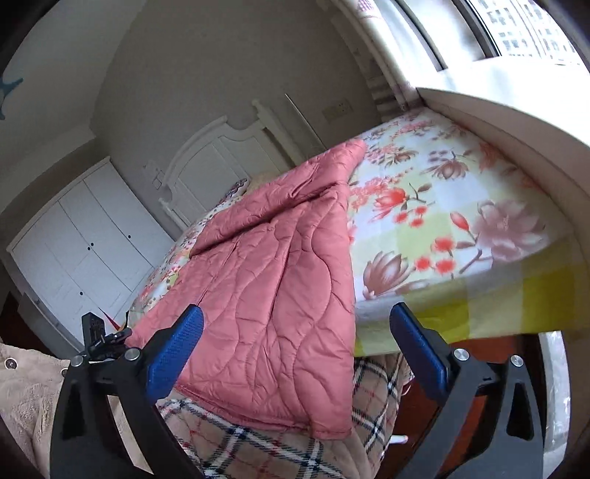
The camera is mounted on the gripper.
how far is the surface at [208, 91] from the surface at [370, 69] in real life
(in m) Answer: 1.125 m
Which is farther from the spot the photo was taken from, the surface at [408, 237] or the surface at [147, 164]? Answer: the surface at [147, 164]
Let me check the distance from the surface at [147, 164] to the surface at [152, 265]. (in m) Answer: 1.138 m
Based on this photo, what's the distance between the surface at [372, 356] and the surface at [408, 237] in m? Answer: 0.158 m
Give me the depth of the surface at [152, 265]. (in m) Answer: 2.243 m
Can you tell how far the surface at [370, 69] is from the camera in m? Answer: 0.769 m
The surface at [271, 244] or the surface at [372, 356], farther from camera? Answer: the surface at [271, 244]
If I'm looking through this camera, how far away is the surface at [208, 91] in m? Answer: 1.273 m
